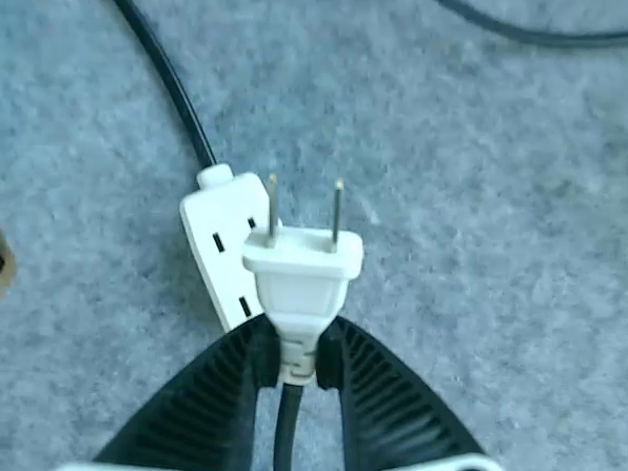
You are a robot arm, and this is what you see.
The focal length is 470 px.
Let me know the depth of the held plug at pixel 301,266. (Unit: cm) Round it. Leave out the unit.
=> 9
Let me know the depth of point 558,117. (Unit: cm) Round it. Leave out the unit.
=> 17
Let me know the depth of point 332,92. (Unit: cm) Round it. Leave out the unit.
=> 17
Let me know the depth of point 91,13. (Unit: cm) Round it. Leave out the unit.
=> 16
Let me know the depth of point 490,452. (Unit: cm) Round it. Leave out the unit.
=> 17
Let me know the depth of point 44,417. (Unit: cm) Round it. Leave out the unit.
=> 16
